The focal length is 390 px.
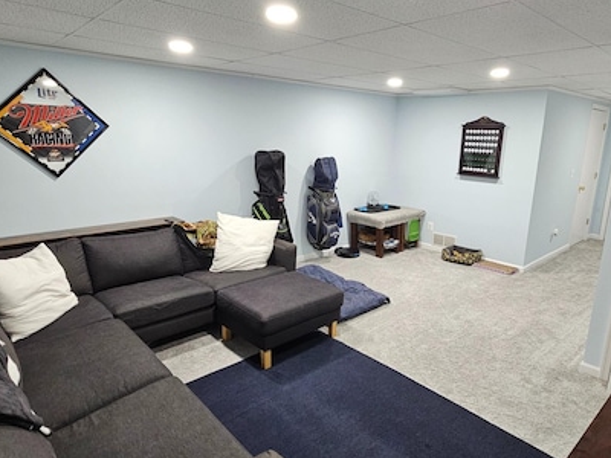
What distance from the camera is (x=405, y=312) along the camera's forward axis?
3616 millimetres

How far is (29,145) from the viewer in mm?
3218

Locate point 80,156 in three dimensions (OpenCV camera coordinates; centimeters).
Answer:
(-183, -60, 345)

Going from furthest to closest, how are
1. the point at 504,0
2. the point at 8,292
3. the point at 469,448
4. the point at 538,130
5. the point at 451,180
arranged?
the point at 451,180
the point at 538,130
the point at 8,292
the point at 469,448
the point at 504,0

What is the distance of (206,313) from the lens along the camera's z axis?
3.11 metres

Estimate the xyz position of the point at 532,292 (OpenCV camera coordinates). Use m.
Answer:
(2.48, 0.69, 4.02)

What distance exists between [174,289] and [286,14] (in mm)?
2064

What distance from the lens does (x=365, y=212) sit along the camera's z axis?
537 centimetres

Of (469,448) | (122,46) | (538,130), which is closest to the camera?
(469,448)

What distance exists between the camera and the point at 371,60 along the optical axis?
3048 millimetres

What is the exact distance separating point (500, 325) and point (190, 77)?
12.1 ft

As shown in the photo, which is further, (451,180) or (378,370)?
(451,180)

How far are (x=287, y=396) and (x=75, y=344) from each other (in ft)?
4.04

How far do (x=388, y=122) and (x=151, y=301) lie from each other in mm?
4247

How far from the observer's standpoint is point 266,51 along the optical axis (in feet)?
9.54

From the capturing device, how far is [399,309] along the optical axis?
3.69m

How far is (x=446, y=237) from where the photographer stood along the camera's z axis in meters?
5.41

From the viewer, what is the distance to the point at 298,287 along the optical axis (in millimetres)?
3088

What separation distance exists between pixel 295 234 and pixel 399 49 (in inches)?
112

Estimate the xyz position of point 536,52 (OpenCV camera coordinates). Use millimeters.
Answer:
(1564, -1187, 2473)

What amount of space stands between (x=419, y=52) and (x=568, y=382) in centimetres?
251

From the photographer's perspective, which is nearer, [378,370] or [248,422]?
[248,422]

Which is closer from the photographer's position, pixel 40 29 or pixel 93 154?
pixel 40 29
